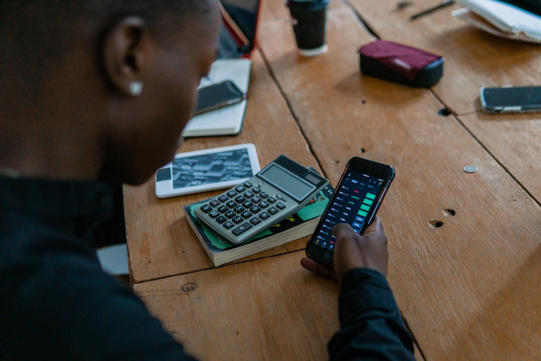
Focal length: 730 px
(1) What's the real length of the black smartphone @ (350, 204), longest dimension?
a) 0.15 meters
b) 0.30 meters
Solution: a)
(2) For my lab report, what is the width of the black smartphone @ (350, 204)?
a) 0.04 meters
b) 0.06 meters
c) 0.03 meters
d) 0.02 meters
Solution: b)
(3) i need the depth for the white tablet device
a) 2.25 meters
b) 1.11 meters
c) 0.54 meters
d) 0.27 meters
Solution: b)
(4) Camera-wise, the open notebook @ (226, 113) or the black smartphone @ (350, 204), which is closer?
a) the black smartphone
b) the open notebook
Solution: a)
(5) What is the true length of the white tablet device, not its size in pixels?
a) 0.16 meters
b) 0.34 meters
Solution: a)
